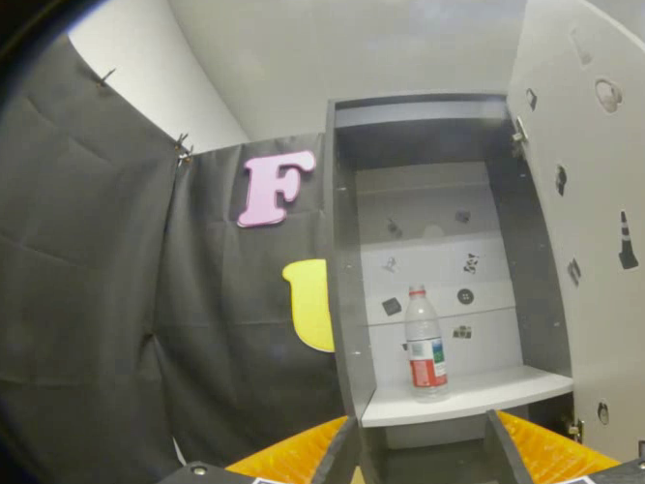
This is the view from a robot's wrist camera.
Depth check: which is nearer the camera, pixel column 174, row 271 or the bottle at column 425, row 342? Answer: The bottle at column 425, row 342.
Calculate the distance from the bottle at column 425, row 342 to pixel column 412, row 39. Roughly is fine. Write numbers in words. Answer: Eighty-six inches.
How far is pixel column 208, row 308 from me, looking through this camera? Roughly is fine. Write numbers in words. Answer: Thirty-seven inches.
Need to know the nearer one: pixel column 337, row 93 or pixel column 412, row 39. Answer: Pixel column 412, row 39.
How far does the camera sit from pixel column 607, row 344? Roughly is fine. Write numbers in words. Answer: Nine inches.
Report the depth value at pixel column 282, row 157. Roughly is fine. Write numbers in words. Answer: Forty-seven inches.
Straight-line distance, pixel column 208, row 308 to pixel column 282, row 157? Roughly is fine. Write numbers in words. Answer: Twenty-seven inches.
